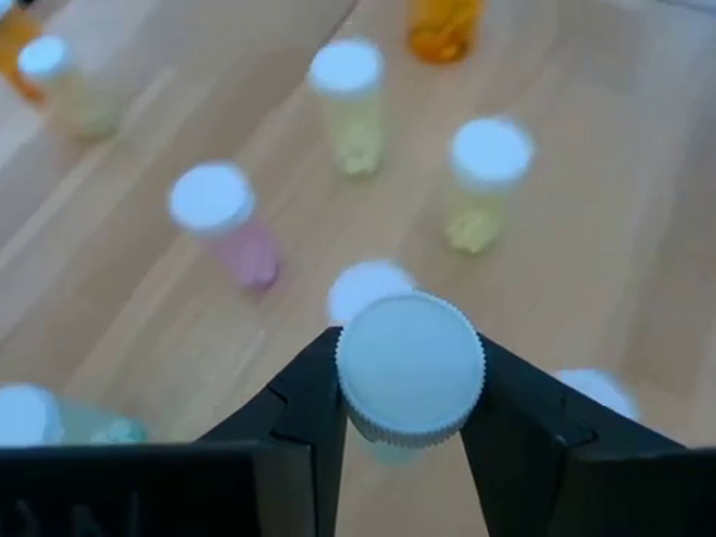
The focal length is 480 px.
**Question:** Point (303, 148) and the held bottle at (409, 370): which one is nearer to the camera?
**Answer:** Comparing point (303, 148) and the held bottle at (409, 370), the smaller distance from the camera belongs to the held bottle at (409, 370).

**Question:** checking depth order, point (558, 394) or point (214, 127) nearer the camera?
**Answer:** Looking at point (558, 394) and point (214, 127), the camera sits closer to point (558, 394).

**Question:** Please determine how far apart point (20, 208) and the held bottle at (409, 370) are.
**Answer:** The segment joining point (20, 208) and the held bottle at (409, 370) has a length of 31.5 centimeters.

**Question:** From where this photo was taken, how far away is point (209, 378)?
**Answer:** The z-distance from the camera to point (209, 378) is 20.3 centimeters.

**Question:** Estimate the camera's range to point (685, 412).
**Answer:** From where the picture was taken, point (685, 412) is about 22.4 centimeters away.

